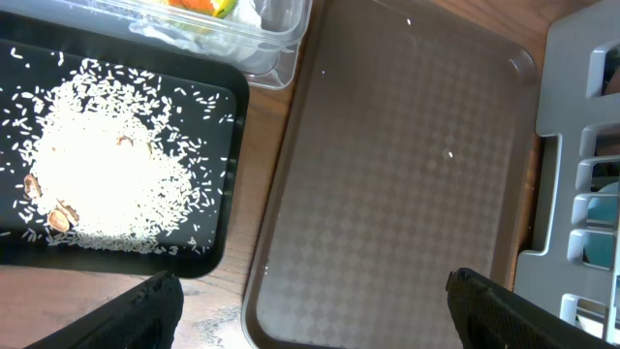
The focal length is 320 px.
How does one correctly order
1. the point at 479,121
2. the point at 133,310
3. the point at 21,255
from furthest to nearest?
the point at 479,121 > the point at 21,255 > the point at 133,310

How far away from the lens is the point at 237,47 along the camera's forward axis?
0.271 m

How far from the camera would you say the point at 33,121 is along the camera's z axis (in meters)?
0.272

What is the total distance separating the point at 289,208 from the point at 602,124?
1.150ft

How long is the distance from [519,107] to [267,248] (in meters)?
0.364

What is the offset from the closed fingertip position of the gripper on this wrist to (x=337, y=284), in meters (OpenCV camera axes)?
(0.027, 0.083, 0.239)

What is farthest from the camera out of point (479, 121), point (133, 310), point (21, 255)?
point (479, 121)

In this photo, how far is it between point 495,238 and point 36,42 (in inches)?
20.37

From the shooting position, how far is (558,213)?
0.361 meters

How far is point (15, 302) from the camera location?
26.4 cm

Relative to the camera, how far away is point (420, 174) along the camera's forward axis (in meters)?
0.366

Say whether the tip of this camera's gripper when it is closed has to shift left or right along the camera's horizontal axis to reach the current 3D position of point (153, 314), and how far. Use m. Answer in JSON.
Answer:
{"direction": "left", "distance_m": 0.041}

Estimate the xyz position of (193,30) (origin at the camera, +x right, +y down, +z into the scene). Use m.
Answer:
(-0.096, -0.117, 0.252)

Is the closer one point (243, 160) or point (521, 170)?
point (243, 160)

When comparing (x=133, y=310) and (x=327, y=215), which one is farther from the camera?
(x=327, y=215)

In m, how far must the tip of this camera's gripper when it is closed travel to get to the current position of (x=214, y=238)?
0.232

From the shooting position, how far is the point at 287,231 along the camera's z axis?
0.323m

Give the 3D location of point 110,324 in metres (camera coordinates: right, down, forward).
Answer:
(-0.043, 0.032, 0.066)

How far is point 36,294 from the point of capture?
26.8 centimetres

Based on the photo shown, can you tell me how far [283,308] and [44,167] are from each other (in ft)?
0.833

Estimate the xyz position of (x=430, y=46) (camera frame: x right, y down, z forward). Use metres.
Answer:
(0.142, -0.155, 0.377)

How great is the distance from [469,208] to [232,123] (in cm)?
29.3

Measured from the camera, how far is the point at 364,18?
14.01 inches

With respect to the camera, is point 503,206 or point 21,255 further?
point 503,206

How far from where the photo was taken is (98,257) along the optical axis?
0.902 ft

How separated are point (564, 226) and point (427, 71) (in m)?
0.235

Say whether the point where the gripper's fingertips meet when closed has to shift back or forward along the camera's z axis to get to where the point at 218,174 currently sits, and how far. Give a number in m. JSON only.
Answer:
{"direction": "forward", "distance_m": 0.214}
